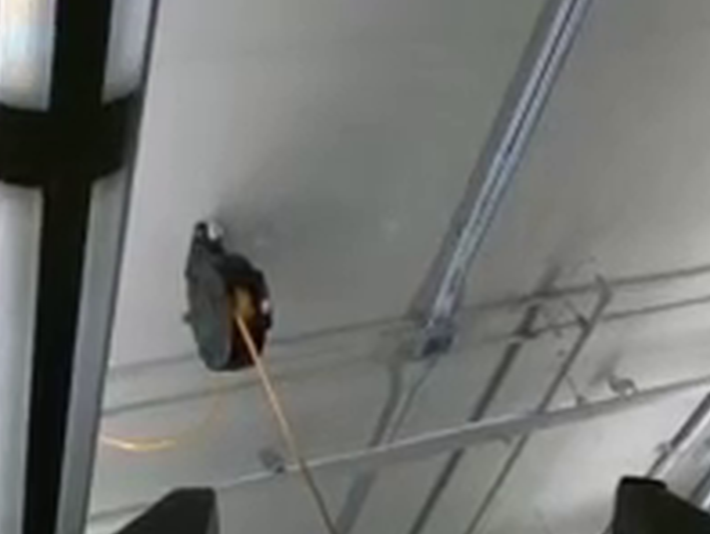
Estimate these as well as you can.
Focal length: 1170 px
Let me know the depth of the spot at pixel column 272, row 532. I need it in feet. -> Approx. 11.3 feet
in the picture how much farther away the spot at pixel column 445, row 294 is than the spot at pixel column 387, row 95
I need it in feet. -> Approx. 1.7 feet
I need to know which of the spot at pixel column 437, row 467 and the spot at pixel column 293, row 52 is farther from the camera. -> The spot at pixel column 437, row 467
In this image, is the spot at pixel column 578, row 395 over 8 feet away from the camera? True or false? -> True
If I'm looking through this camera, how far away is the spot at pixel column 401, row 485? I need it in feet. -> Approx. 11.8 feet
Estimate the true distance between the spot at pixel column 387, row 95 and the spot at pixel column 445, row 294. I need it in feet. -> Approx. 2.3 feet
